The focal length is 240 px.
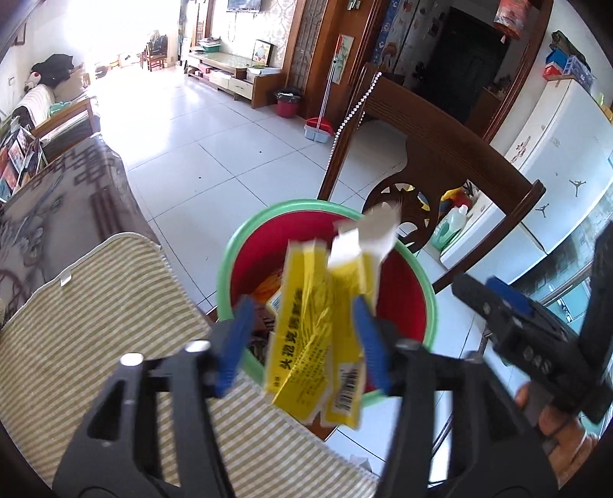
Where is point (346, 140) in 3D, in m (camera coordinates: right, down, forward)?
(0.087, -0.207, 0.450)

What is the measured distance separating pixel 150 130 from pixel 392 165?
2.269 metres

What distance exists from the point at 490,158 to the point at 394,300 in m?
0.312

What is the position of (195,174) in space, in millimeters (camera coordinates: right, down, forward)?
(-728, -440, 1413)

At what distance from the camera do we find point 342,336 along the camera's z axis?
0.416 ft

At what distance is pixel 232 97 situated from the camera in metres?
2.256

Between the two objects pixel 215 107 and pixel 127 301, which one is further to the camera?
pixel 215 107

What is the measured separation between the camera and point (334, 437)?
27.52 inches

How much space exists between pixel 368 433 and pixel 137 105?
3.551 m

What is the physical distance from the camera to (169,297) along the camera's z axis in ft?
0.774

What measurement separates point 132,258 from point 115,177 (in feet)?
0.696

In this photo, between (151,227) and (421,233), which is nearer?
(421,233)

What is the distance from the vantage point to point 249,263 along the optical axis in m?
0.269

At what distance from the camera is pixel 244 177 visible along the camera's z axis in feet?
4.842

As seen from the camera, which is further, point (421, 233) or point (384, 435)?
point (384, 435)

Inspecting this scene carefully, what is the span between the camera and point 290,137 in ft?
6.144

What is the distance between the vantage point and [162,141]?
5.181 ft

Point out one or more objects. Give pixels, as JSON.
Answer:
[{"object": "flattened yellow carton", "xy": [307, 337]}, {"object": "white fridge", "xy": [559, 161]}, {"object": "striped cushion", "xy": [100, 330]}, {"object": "patterned cloth", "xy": [58, 207]}]
